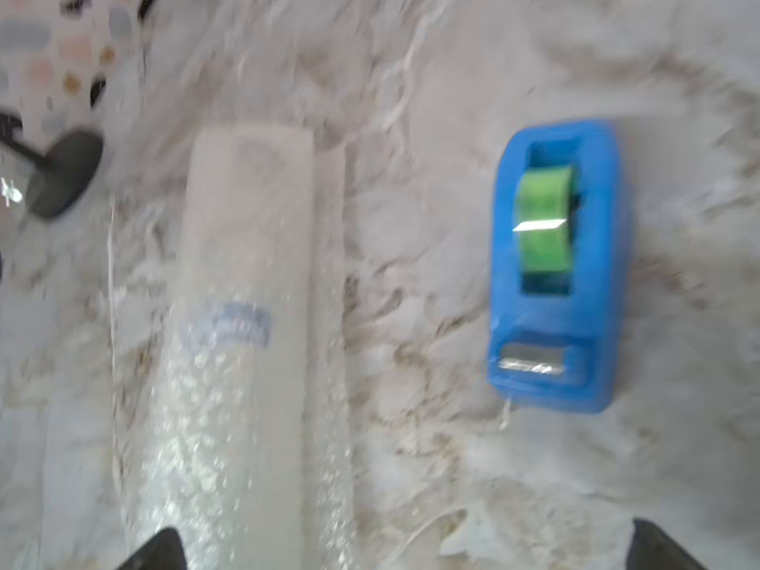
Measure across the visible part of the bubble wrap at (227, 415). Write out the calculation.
Physical size ≈ 10.3 cm
Edges: (144, 419), (345, 410)
Size in the image = √((345 − 144)² + (419 − 410)²) = 201 px
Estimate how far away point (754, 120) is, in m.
0.22
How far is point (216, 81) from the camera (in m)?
0.47
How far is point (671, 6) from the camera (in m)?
0.27
